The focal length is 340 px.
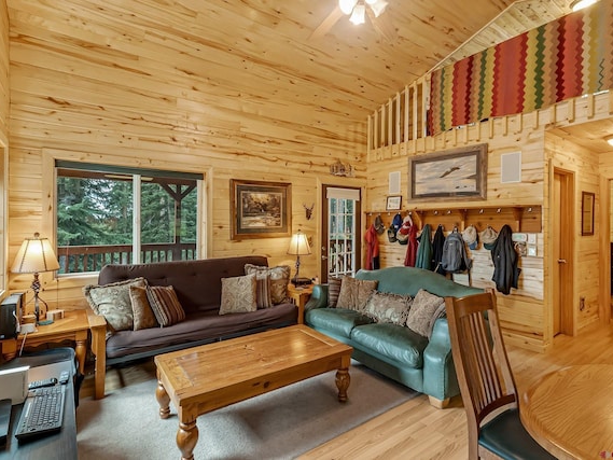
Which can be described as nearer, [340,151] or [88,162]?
[88,162]

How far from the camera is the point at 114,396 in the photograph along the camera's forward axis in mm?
2677

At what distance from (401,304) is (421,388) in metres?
0.80

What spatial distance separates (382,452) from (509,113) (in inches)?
147

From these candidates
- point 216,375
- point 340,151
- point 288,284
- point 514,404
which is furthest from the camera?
point 340,151

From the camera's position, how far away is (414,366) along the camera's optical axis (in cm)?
268

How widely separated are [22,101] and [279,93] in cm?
274

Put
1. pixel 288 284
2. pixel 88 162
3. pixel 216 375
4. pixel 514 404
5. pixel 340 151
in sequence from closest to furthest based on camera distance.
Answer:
pixel 514 404
pixel 216 375
pixel 88 162
pixel 288 284
pixel 340 151

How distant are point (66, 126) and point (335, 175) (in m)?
3.42

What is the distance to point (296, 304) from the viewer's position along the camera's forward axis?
388cm

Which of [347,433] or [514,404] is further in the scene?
[347,433]

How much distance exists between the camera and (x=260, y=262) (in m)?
4.17

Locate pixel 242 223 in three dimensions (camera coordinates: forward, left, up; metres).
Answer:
(4.37, 0.82, 0.08)

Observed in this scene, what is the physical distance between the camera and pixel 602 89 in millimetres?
3287

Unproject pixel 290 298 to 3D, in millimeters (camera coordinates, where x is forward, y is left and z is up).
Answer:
(3967, 191, -801)

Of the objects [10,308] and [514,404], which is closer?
[514,404]

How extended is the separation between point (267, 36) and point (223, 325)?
3.07 meters

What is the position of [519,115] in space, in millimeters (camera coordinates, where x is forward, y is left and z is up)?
(3884, -2376, 1274)

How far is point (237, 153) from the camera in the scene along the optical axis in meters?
4.34

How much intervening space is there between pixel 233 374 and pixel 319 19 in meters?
3.59

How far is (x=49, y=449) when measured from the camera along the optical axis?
4.43 feet

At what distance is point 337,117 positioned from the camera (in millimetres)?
5207

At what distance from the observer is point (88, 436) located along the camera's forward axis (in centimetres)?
218
